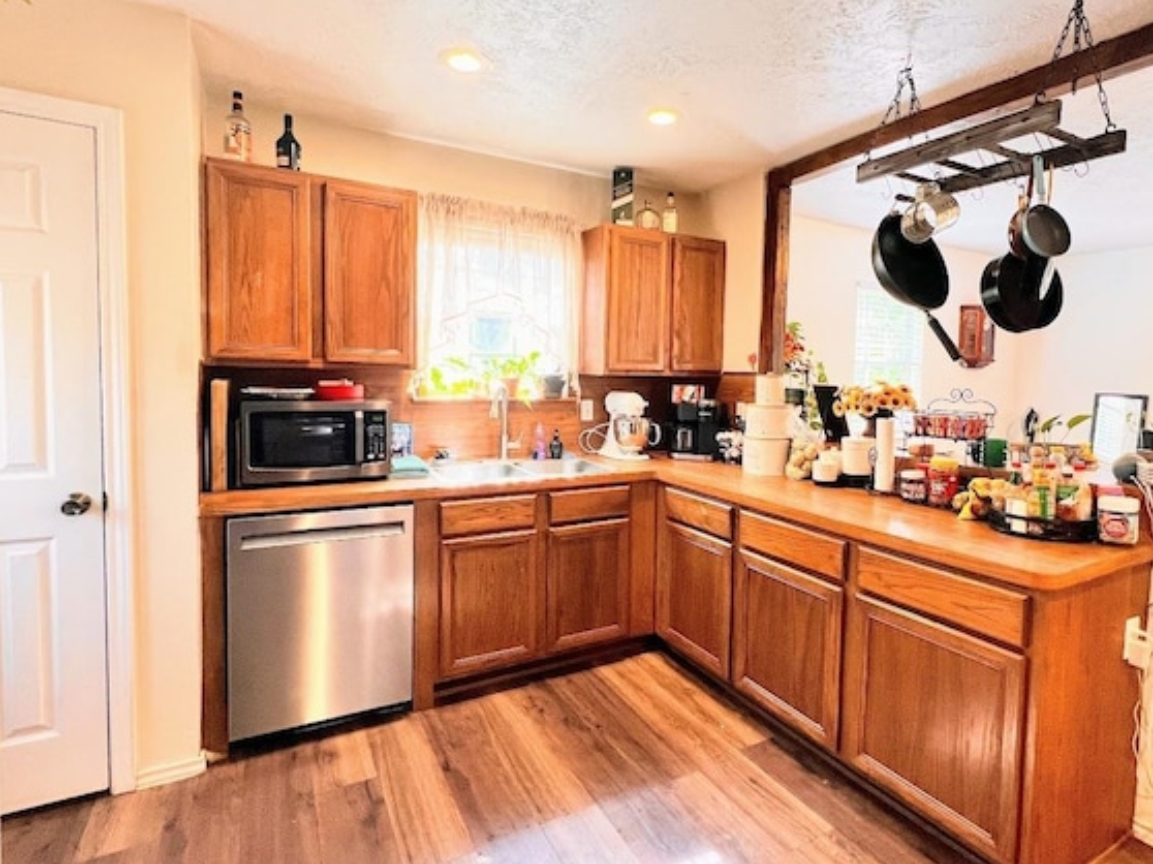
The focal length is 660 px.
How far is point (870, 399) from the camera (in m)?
2.770
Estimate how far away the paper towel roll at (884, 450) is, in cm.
259.4
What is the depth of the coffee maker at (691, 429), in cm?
352.3
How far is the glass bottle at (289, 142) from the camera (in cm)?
262.3
